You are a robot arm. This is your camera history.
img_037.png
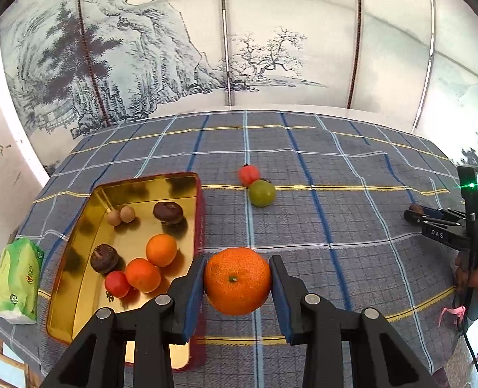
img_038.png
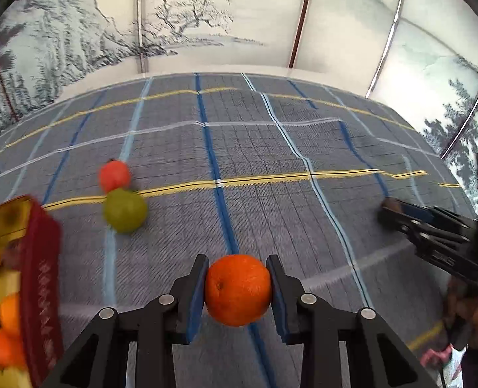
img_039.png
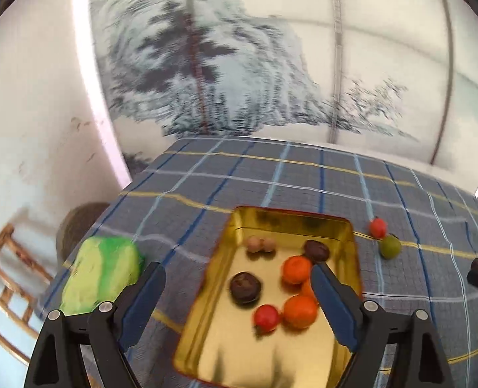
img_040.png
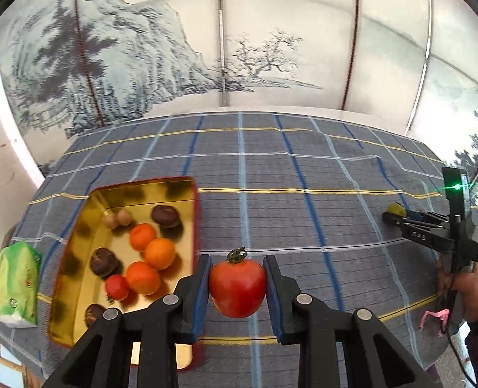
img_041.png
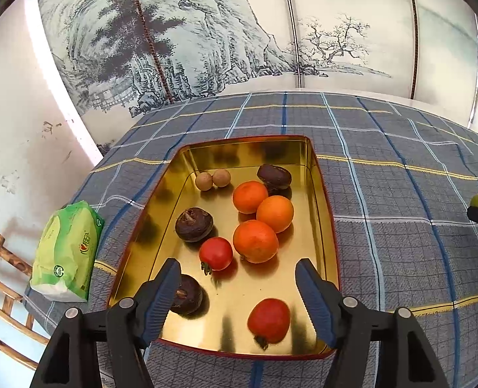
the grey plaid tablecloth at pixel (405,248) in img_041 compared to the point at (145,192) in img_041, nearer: grey plaid tablecloth at pixel (405,248) in img_041
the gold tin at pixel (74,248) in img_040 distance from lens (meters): 0.197
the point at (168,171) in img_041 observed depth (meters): 0.237
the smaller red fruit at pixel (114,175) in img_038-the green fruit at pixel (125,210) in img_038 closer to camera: green fruit
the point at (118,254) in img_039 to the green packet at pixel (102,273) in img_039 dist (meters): 0.039
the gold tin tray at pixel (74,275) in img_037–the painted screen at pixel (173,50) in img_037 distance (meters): 0.696
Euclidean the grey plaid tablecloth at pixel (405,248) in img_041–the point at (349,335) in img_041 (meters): 0.176
